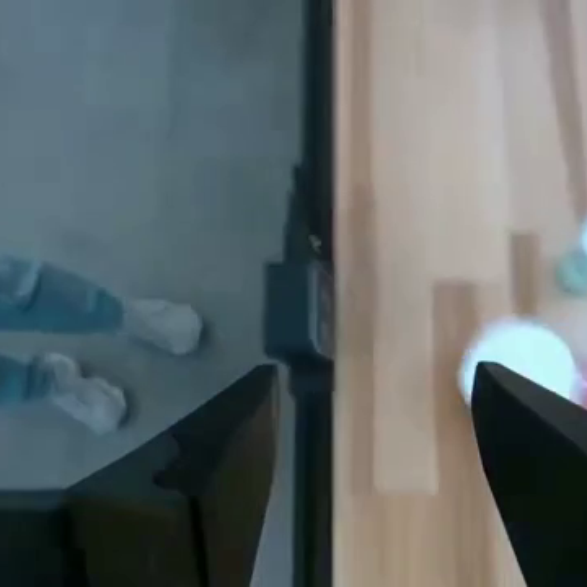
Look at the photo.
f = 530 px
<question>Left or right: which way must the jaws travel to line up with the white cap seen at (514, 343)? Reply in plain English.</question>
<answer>Horizontally, the white cap seen at (514, 343) is offset from the gripper to the right.</answer>
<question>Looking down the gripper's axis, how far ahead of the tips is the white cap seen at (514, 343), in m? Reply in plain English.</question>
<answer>Looking down the gripper's axis, the fingertips are behind the white cap seen at (514, 343) by 0.099 metres.</answer>
